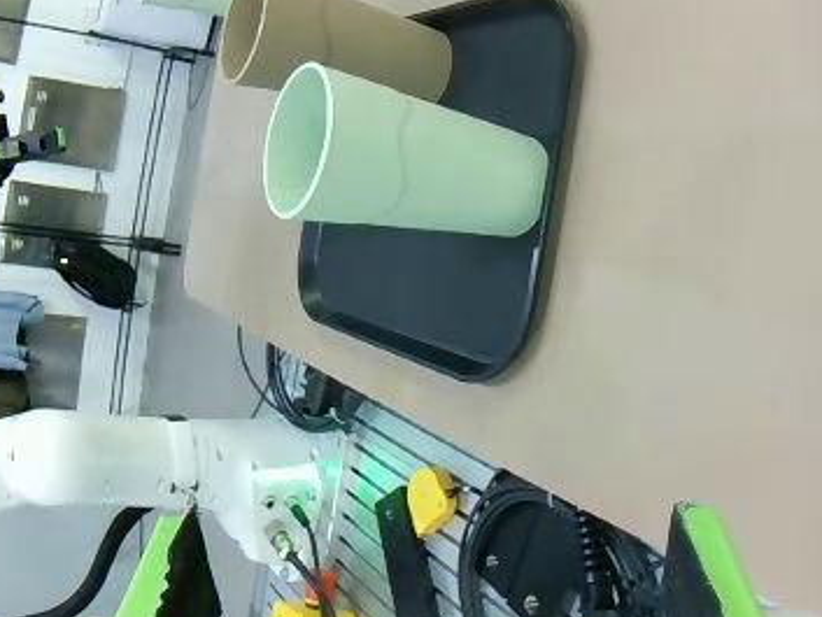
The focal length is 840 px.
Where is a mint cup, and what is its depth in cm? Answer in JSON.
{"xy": [362, 152], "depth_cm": 43.0}
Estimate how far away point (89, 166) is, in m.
3.975
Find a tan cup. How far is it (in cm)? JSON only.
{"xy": [285, 19], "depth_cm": 53.2}
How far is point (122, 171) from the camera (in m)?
4.068
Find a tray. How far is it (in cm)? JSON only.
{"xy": [445, 299], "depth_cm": 60.0}
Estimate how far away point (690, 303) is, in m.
0.416
